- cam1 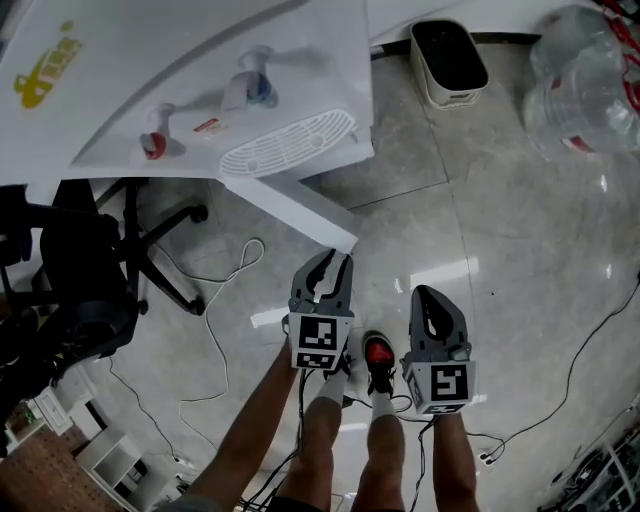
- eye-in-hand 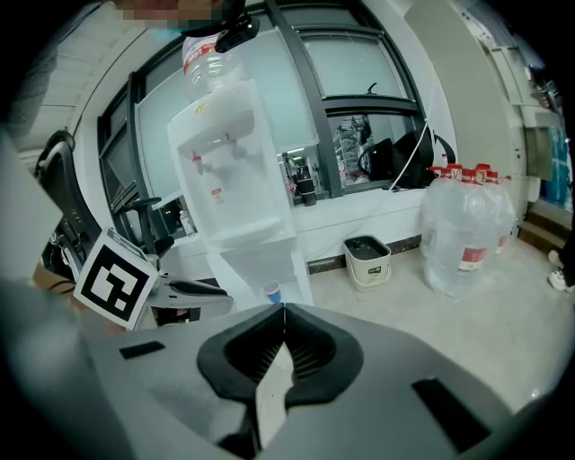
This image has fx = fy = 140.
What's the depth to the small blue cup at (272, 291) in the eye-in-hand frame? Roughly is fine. 54 centimeters
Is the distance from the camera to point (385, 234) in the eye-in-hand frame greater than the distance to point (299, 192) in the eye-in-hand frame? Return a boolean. false
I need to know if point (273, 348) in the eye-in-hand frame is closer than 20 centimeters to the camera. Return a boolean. true
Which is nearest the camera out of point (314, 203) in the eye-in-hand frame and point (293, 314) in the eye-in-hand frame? point (293, 314) in the eye-in-hand frame
